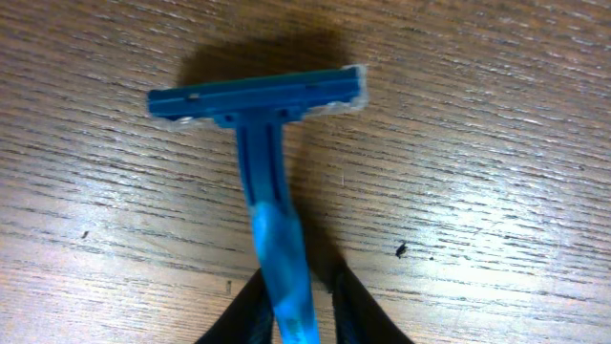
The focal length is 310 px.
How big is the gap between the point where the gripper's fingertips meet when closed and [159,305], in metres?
0.052

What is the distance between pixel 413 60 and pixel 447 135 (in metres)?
0.020

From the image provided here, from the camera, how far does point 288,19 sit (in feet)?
0.202

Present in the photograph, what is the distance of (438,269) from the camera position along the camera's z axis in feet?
0.312

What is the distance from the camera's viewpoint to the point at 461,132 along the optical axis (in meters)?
0.073

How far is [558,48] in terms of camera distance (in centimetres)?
6.4

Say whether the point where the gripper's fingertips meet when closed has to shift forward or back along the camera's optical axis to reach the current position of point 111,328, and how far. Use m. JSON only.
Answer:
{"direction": "forward", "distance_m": 0.017}

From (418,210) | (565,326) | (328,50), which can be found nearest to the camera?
(328,50)

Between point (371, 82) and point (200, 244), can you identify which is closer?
point (371, 82)

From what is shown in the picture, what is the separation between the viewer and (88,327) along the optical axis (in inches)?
4.42

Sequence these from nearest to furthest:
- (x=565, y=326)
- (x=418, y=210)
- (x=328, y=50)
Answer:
1. (x=328, y=50)
2. (x=418, y=210)
3. (x=565, y=326)

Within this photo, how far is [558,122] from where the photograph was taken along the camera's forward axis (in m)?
0.072

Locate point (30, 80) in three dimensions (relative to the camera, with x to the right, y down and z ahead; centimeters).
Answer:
(-6.2, -2.1, 6.9)

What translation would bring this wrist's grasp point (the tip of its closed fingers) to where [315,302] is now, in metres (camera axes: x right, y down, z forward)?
(0.004, 0.010, 0.008)

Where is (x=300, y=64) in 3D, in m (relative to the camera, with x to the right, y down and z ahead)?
(-0.001, -0.023, 0.066)

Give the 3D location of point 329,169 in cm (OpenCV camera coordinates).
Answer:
(0.6, -0.1, 7.9)

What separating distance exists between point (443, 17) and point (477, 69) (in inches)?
0.54

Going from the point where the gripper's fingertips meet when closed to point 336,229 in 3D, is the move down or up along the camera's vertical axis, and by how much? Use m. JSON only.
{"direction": "up", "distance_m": 0.018}

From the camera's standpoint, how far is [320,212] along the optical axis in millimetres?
85

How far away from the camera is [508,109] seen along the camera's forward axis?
0.071 metres

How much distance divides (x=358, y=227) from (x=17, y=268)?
108mm

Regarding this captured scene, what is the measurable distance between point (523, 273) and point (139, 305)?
0.126m

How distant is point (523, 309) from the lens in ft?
0.341

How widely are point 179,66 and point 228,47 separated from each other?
12 mm

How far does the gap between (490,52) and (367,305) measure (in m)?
0.060

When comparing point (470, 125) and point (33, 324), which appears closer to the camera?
point (470, 125)

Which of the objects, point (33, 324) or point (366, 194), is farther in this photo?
point (33, 324)
